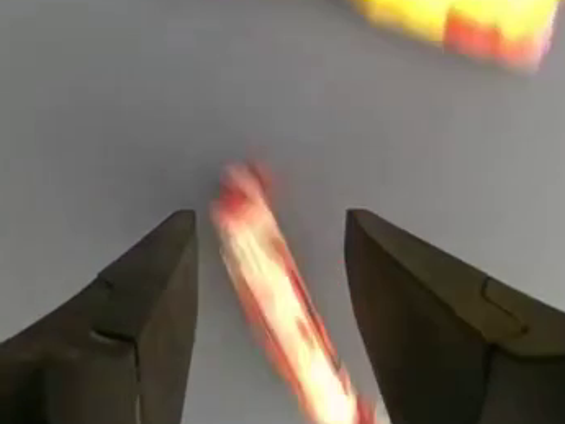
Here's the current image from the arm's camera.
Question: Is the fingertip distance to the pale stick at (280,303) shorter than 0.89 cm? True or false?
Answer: False

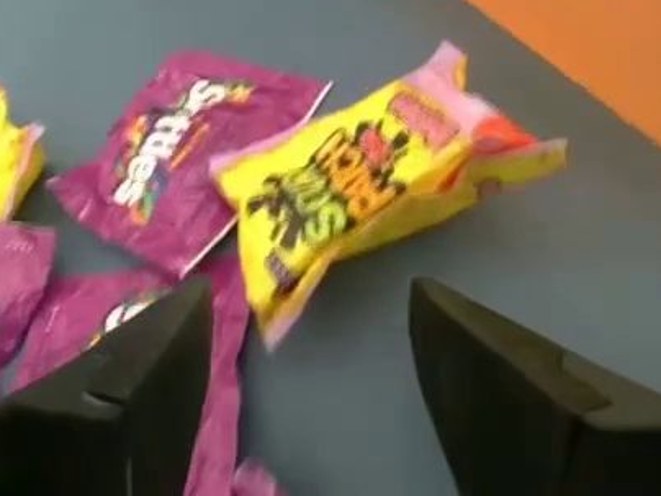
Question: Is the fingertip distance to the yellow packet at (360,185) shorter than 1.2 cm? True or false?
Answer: False

